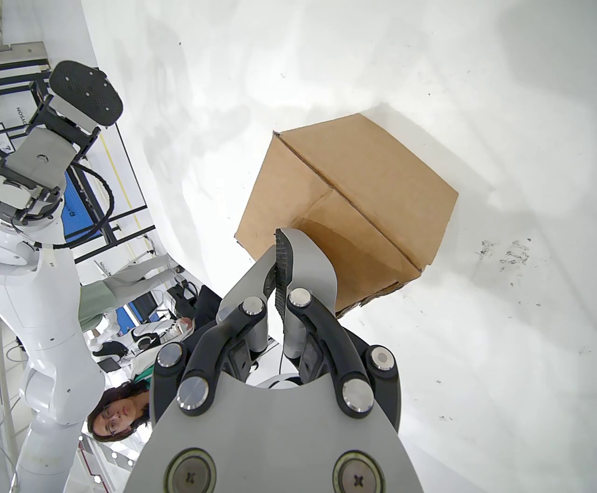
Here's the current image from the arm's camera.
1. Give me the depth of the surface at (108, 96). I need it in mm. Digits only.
196
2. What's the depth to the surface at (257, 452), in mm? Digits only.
50
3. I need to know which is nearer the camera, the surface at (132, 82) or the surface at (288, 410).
surface at (288, 410)
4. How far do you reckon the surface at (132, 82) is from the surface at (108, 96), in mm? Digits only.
167
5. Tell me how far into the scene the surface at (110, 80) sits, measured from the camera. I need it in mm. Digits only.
356
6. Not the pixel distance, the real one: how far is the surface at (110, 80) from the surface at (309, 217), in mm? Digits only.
466
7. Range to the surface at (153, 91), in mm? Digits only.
292
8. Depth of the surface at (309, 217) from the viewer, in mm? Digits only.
111
